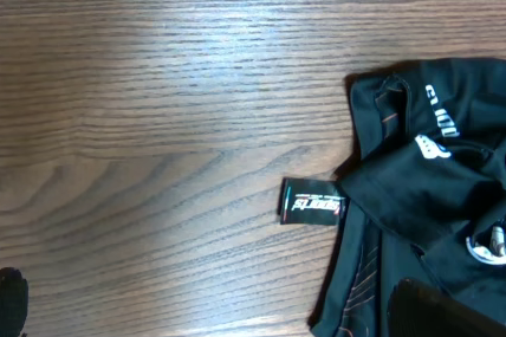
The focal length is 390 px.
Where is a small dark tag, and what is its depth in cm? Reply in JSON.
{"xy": [312, 202], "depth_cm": 24.6}
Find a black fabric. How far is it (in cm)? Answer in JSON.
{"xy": [491, 172], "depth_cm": 22.4}
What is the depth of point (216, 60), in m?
0.22
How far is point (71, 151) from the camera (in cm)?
21.7
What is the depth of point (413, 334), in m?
0.08
